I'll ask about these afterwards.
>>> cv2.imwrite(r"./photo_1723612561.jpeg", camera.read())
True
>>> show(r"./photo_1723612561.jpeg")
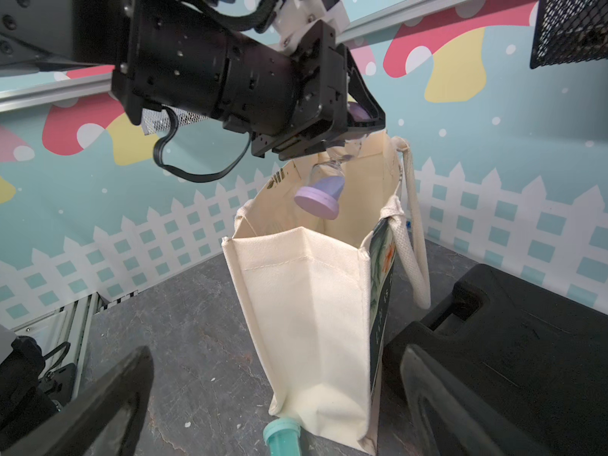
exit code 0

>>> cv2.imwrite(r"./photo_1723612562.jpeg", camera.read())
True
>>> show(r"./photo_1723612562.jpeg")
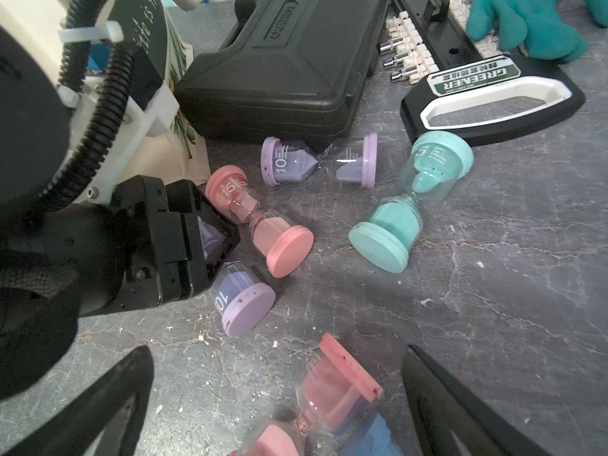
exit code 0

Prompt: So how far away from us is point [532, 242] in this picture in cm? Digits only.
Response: 20.0

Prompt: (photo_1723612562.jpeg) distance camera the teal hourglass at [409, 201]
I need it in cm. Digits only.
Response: 19.3

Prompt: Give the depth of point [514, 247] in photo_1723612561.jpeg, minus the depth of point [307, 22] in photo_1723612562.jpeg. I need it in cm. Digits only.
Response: 25.1

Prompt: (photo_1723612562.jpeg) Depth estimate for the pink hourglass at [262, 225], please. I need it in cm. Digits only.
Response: 21.3

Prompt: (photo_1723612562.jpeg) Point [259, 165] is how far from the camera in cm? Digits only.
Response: 28.0

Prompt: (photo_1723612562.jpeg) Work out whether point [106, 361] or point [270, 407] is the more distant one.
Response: point [106, 361]

